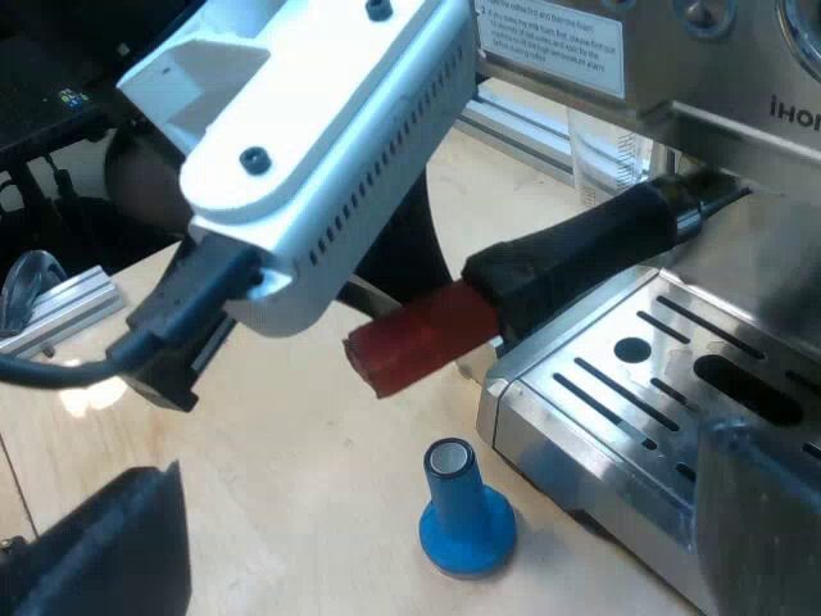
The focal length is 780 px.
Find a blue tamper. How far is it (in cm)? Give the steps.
Position in the image: (465, 520)
Endpoints: (426, 505), (513, 511)
Span in the image = √((513 − 426)² + (511 − 505)²) = 87 px
Real span ≈ 4.5 cm
Depth = focal length × real span / span in the image = 780 × 4.5 / 87 = 40.3 cm
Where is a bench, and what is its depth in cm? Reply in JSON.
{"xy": [296, 475], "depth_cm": 46.5}
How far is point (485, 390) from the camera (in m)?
0.422
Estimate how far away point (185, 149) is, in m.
0.201
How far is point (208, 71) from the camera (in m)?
0.187
